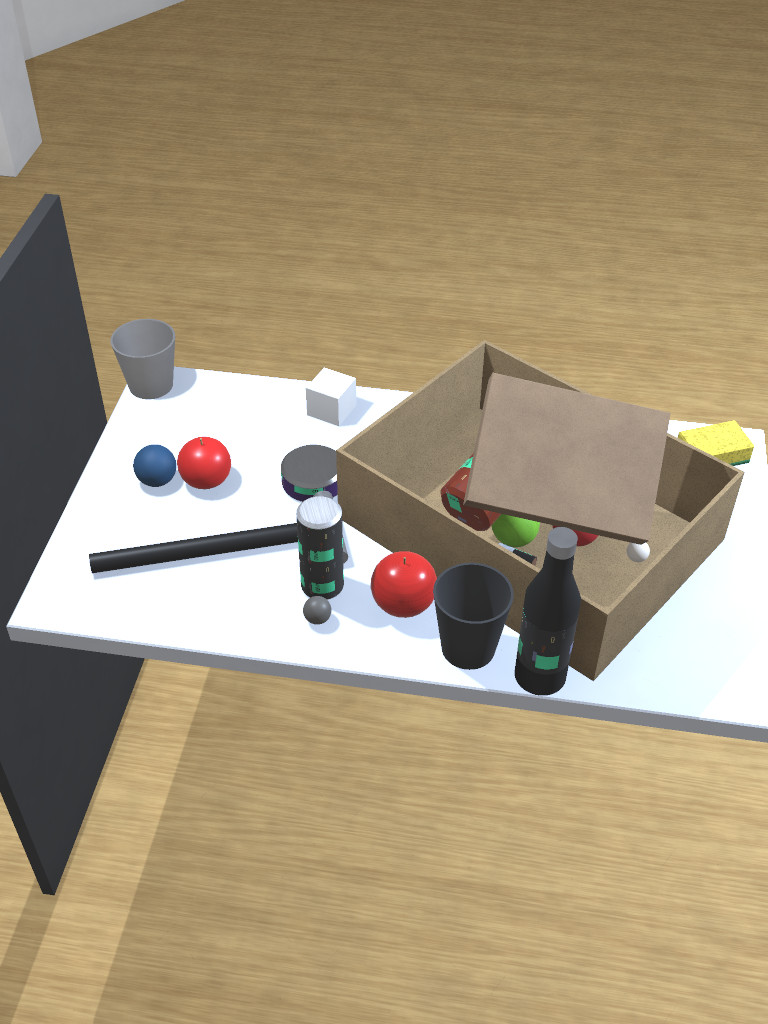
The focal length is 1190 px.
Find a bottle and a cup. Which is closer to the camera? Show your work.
Bottle: at (549, 618), depth: about 125.8 cm
Cup: at (149, 369), depth: about 167.0 cm
Comparison: 125.8 < 167.0
Closer: bottle
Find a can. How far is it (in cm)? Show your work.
Position in the image: (320, 547)
Opposite edges: (299, 549), (342, 547)
Apparent size = sqrt((342 - 299)^2 + (549 - 547)^2) = 43 px
Real size: about 5.0 cm
Depth = focal length * real size / apparent size = 1190 * 5.0 / 43 = 138.4 cm
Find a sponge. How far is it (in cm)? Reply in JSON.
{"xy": [721, 442], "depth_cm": 161.2}
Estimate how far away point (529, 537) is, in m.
1.47
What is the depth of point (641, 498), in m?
1.39
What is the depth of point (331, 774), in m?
2.07
